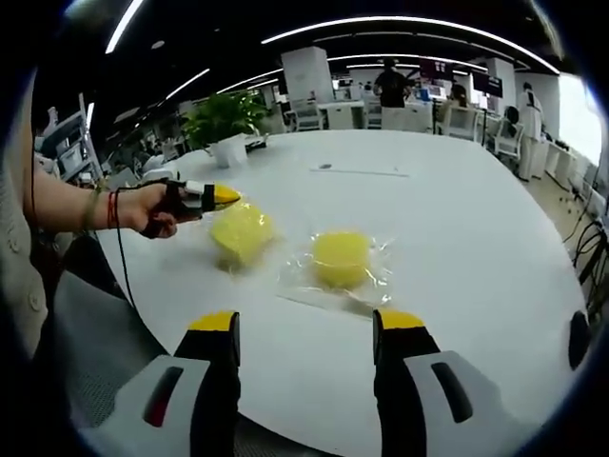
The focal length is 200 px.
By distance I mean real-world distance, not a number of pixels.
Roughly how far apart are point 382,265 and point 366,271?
3.8 centimetres

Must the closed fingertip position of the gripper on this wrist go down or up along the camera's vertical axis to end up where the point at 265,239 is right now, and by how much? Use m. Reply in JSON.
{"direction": "up", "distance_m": 0.031}

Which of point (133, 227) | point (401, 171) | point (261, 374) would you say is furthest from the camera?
point (401, 171)

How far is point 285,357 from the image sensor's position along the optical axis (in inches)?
7.42

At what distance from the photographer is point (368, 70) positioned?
4.402 metres

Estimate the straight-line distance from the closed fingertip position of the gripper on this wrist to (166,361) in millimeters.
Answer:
102

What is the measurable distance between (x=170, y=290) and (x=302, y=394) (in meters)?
0.283

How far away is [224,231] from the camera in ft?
1.079

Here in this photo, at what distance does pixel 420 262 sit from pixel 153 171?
456mm

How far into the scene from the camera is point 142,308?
0.843 ft

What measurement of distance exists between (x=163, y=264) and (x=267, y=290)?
0.271 meters

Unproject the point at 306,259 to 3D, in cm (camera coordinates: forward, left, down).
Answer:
(30.8, -0.2, 5.3)

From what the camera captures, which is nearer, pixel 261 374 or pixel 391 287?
pixel 261 374

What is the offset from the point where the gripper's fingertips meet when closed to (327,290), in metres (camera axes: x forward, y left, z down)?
(0.127, -0.018, 0.031)

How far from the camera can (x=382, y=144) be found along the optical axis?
0.737 m

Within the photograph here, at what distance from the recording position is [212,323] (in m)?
0.085

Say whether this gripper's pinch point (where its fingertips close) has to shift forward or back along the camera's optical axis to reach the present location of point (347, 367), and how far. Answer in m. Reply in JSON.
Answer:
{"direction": "forward", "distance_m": 0.041}

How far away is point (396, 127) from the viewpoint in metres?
2.413

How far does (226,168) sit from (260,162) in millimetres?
168

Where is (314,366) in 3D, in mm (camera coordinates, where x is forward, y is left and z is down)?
(176, -10, 150)

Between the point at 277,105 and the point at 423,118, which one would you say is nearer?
the point at 423,118

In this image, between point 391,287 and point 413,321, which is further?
point 391,287

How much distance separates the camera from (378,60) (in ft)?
13.532

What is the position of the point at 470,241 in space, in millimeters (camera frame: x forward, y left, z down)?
(259, -283, 28)

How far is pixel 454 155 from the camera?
0.566 meters

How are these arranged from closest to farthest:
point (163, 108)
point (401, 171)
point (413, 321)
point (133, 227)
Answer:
point (413, 321)
point (133, 227)
point (401, 171)
point (163, 108)

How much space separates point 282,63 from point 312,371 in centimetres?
617.0
